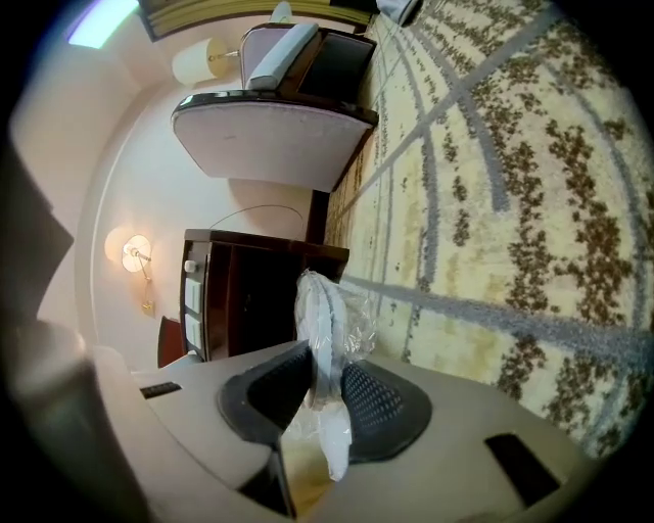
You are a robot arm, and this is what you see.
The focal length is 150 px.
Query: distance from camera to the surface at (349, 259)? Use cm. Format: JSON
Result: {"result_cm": 40.0}
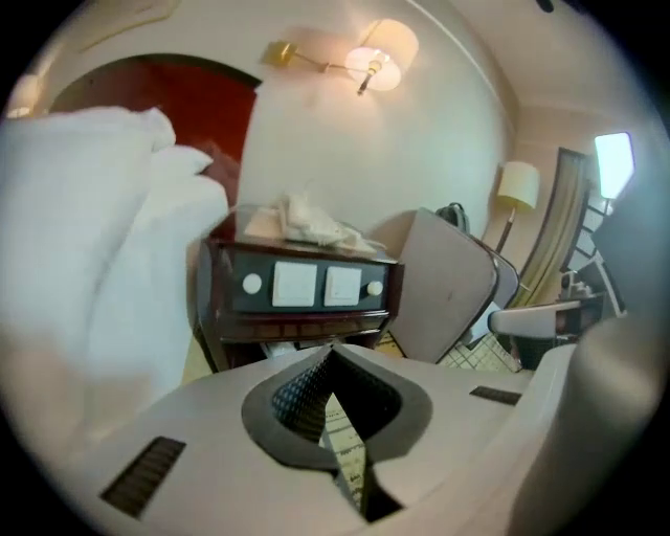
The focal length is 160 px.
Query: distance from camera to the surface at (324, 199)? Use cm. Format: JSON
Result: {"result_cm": 72.6}
